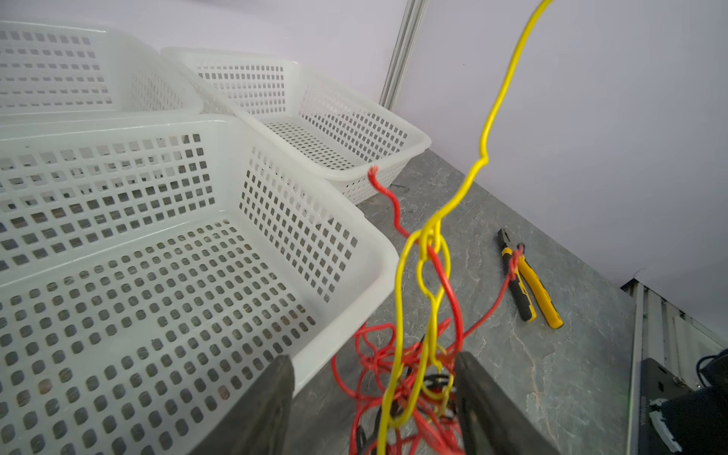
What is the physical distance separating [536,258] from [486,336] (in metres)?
0.233

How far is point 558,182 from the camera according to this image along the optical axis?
55.8 cm

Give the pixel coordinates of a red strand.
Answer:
[444,276]

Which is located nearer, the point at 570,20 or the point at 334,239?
the point at 334,239

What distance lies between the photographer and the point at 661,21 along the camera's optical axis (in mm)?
409

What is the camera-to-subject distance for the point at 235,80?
44.6 centimetres

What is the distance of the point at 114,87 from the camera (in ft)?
1.256

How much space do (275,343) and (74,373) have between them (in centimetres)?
13.2

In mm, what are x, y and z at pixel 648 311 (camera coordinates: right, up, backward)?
(497, -146, -453)

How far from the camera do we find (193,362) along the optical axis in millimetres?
203

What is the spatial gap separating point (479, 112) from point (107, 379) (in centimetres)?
73.8

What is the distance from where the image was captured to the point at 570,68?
497 millimetres

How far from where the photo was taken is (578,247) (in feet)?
1.854

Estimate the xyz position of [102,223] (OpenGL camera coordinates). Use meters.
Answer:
(-0.246, 0.001, -0.236)

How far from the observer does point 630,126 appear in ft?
1.515

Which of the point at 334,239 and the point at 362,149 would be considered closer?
the point at 334,239

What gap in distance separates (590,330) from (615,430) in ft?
0.431

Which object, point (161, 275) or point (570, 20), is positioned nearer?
point (161, 275)
